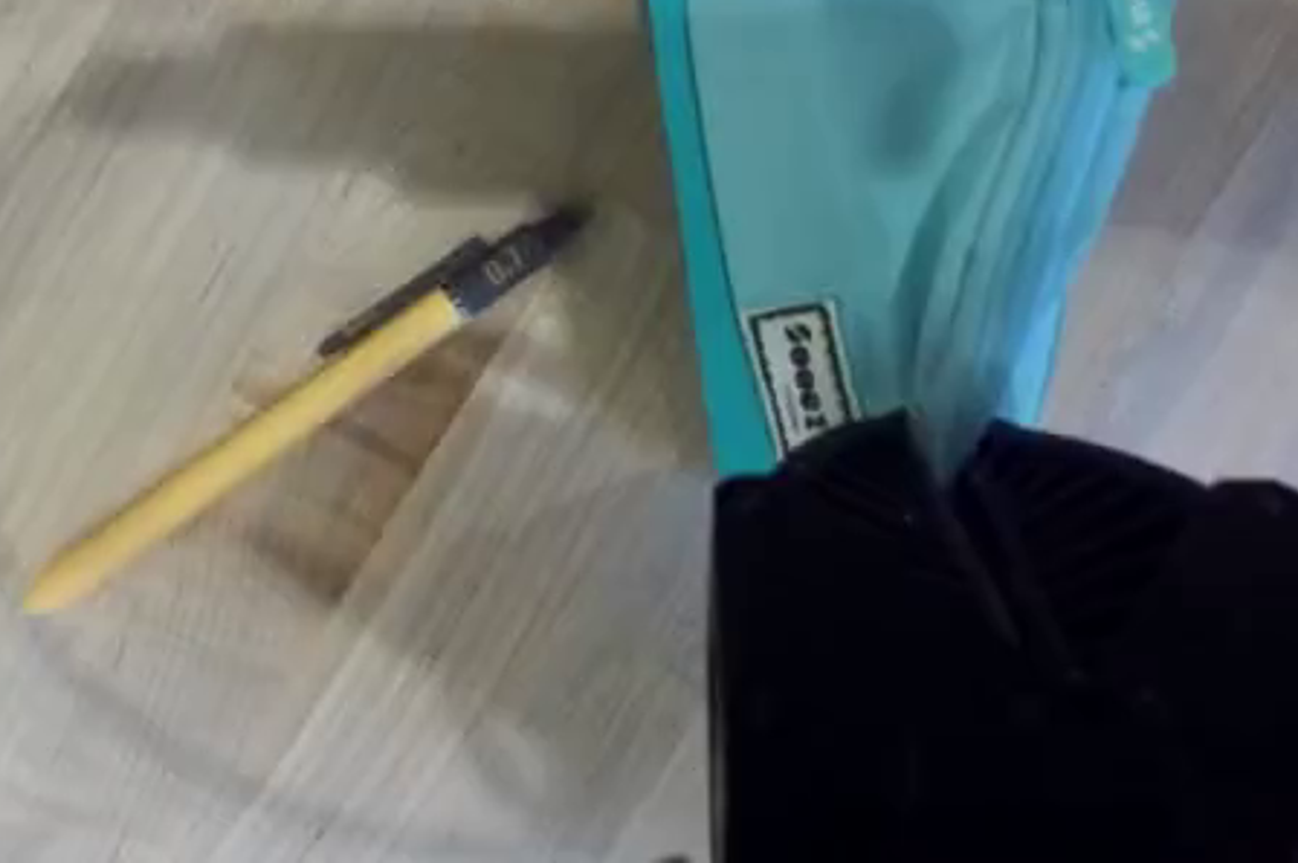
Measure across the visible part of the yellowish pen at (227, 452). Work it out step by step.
True span ~ 14.6 cm
Edge pixels: (23, 599), (562, 212)
Span in pixels = sqrt((562 - 23)**2 + (599 - 212)**2) = 664 px
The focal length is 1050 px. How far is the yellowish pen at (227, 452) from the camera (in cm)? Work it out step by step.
Distance = focal length * true span / span in pixels = 1050 * 14.6 / 664 = 23.1 cm
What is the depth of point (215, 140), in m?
0.229
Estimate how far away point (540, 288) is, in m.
0.246
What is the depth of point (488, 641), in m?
0.254
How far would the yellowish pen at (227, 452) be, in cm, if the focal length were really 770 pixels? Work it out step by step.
Distance = focal length * true span / span in pixels = 770 * 14.6 / 664 = 16.9 cm
